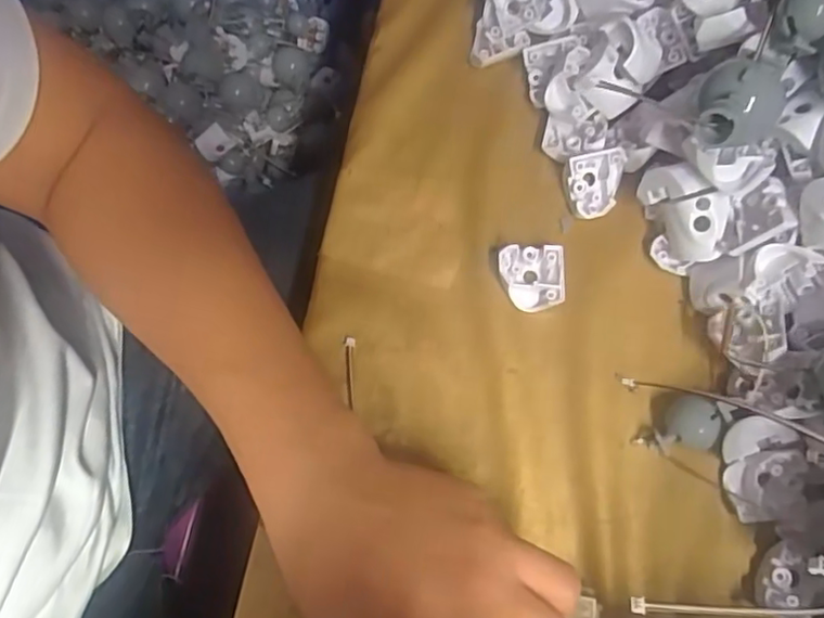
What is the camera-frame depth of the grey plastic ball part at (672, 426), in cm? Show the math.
Edge pixels: (631, 439), (720, 437)
True size across the line of sight: about 4.1 cm
Size in pixels = sqrt((720 - 631)^2 + (439 - 437)^2) = 89 px
Focal length: about 660 px
Depth = focal length * true size / size in pixels = 660 * 4.1 / 89 = 30.4 cm
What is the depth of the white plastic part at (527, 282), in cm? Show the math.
Edge pixels: (530, 245), (530, 313)
True size across the line of sight: about 3.4 cm
Size in pixels = 313 - 245 = 68 px
Depth = focal length * true size / size in pixels = 660 * 3.4 / 68 = 33.0 cm
